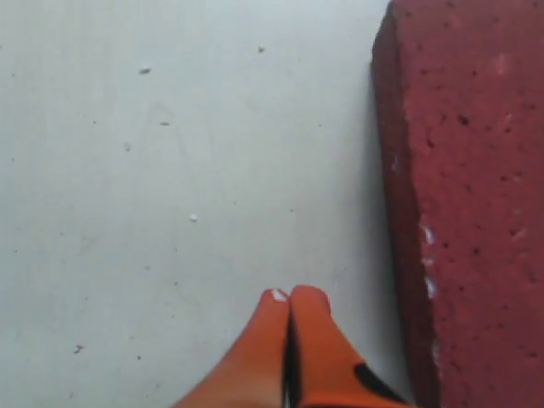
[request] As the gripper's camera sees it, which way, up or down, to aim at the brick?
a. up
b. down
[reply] a
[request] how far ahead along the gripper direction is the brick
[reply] 12 mm
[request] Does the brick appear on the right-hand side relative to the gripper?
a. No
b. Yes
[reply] b
